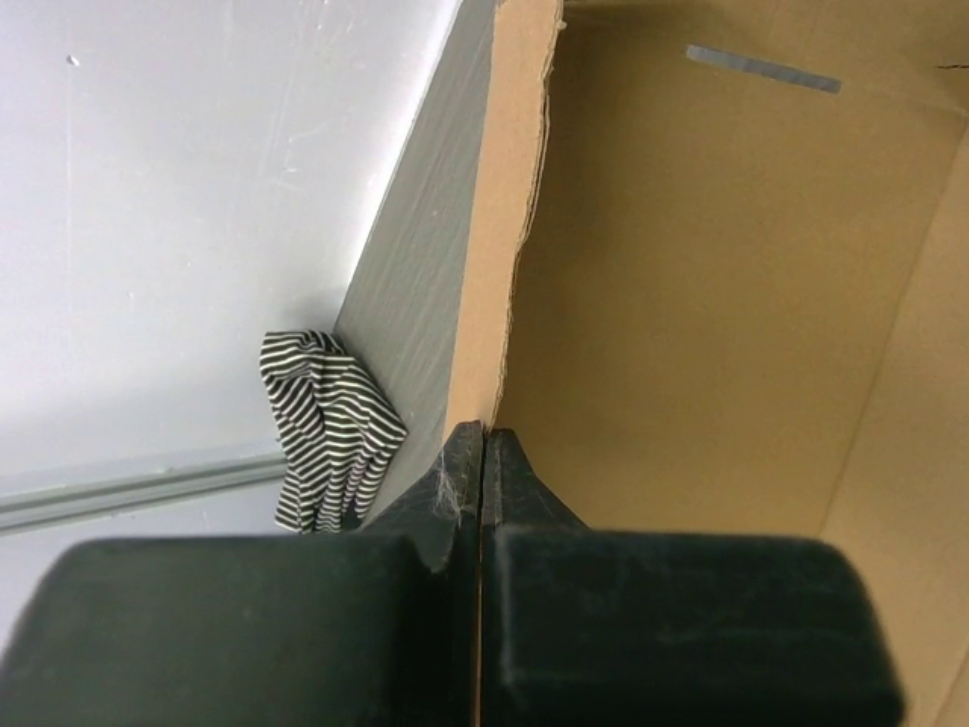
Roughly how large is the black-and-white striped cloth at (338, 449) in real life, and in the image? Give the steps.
True size ≈ 18.3 cm
Edges: (326, 333), (345, 514)
Size in pixels = √((345 - 326)² + (514 - 333)²) = 182 px
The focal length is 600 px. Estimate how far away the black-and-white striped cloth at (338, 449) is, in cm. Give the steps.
Distance from the camera = focal length × true size / size in pixels = 600 × 18.3 / 182 = 60.3 cm
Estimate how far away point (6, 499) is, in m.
0.606
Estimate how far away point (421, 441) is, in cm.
51.6
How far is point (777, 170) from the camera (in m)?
0.221
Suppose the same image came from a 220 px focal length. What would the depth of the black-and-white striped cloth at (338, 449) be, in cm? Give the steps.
Distance from the camera = focal length × true size / size in pixels = 220 × 18.3 / 182 = 22.1 cm
